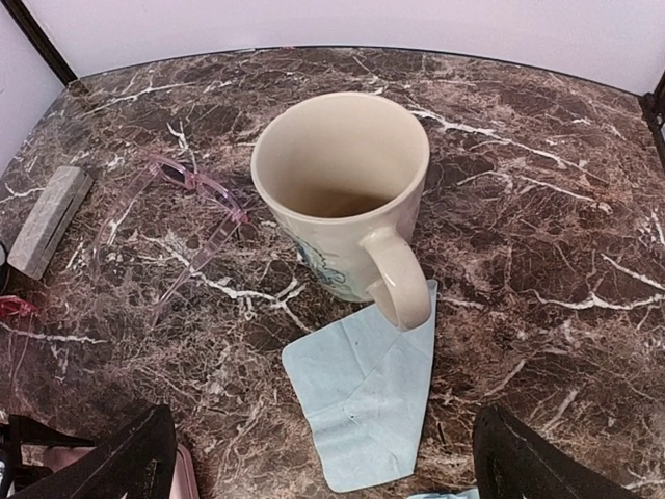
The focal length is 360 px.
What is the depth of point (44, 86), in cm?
61.3
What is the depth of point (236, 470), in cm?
23.6
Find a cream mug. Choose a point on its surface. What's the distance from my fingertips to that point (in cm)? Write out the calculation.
Where the fingertips would meet: at (324, 431), depth ~ 9.4 cm
Cream mug: at (340, 161), depth ~ 22.9 cm
Forward = object depth - fingertip depth = 22.9 - 9.4 = 13.5 cm
Right of the fingertips ~ 1.1 cm
Down from the fingertips ~ -11.0 cm
Straight-line distance = sqrt(forward**2 + right**2 + down**2) = sqrt(13.5**2 + 1.1**2 + (-11.0)**2) = 17.4 cm
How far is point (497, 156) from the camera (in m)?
0.32
